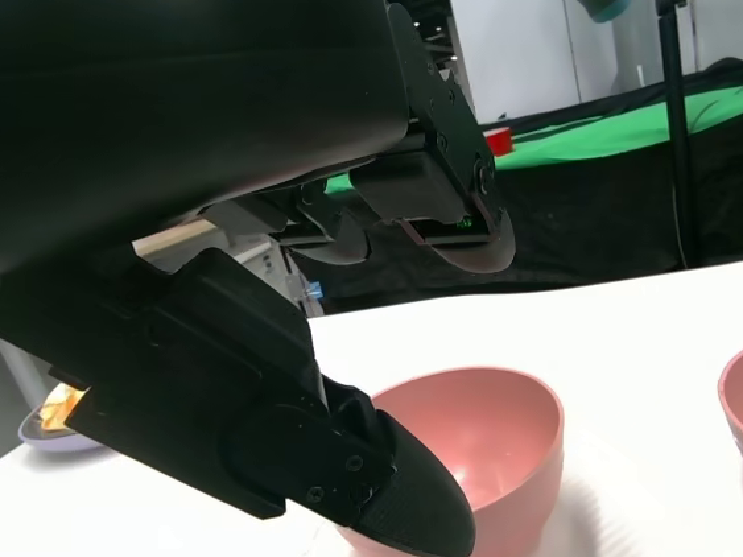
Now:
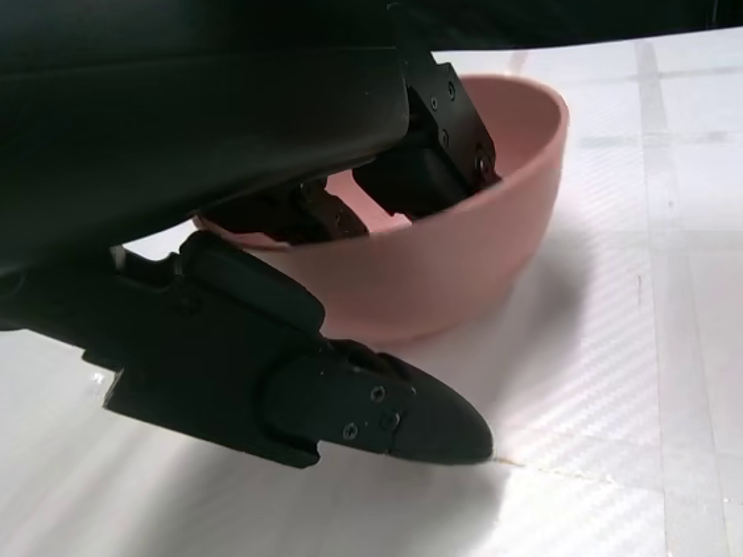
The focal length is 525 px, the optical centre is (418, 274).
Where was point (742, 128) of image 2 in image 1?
[705, 359]
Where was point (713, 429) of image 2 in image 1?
out of view
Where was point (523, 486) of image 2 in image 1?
out of view
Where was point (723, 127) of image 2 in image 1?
[691, 358]
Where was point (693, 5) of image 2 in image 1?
[661, 237]
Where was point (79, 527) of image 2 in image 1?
out of view
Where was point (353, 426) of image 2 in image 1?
on the gripper
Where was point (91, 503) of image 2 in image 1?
out of view
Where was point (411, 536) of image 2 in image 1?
out of view
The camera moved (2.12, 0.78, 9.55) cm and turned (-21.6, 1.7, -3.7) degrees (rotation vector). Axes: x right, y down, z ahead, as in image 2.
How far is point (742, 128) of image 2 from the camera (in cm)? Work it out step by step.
Match in image 1: (705, 359)
Lens distortion: small
Without the rotation = (705, 359) rotated by (21.6, -1.7, 3.7) degrees = (687, 177)
Parallax in x = 687 - 742 = -55 px
Pixels from centre = 687 - 418 = 269 px
Depth = (focal length * move right - pixels from centre * move ahead) / parallax = (525 * 2.12 - 269 * 9.55) / (-55) = (1113 - 2568.95) / (-55) = -1455.95 / (-55) = 26.5 cm
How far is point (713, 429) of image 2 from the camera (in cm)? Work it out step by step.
Match in image 1: out of view, so can't triangulate
Estimated depth: about 13.2 cm
